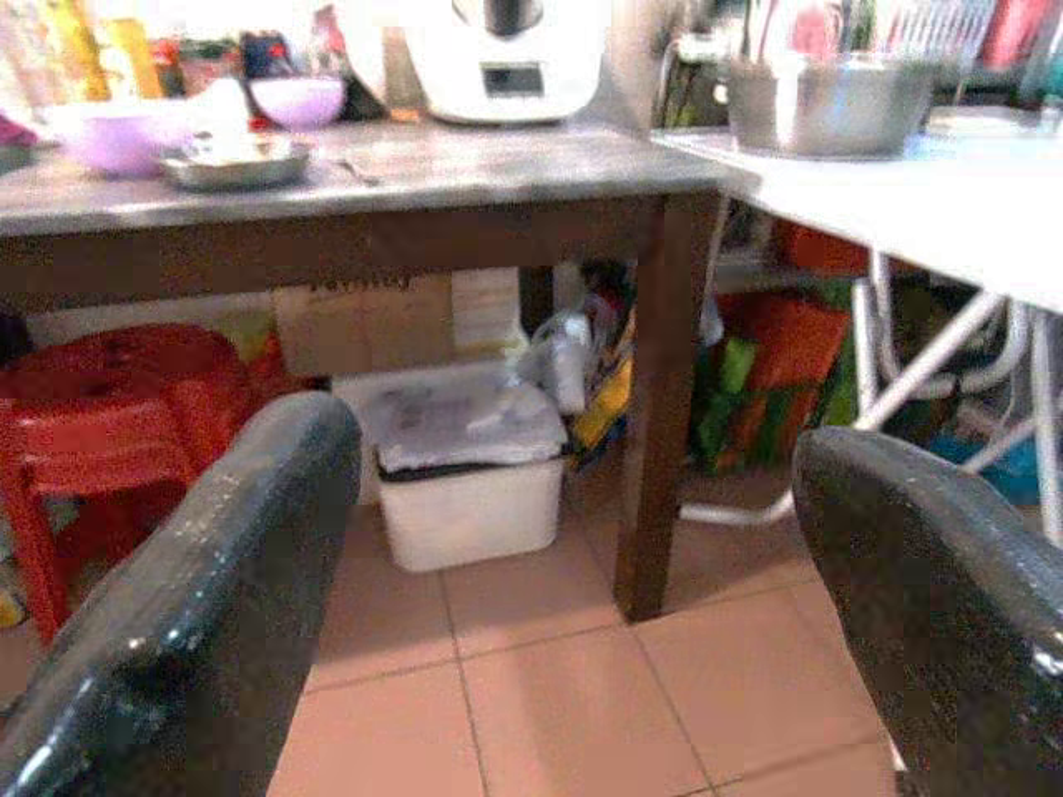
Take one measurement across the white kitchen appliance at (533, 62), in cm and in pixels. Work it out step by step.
Actual size ≈ 28.6 cm
Endpoints: (414, 62), (600, 62)
Apparent size = 600 - 414 = 186 px
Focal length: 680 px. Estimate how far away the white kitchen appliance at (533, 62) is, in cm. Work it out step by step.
Depth = focal length × actual size / apparent size = 680 × 28.6 / 186 = 104.6 cm
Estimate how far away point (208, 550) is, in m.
0.063
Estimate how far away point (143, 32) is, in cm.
95.3
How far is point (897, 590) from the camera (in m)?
0.078
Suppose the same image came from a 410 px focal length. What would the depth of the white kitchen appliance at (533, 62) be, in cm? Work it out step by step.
Depth = focal length × actual size / apparent size = 410 × 28.6 / 186 = 63.0 cm
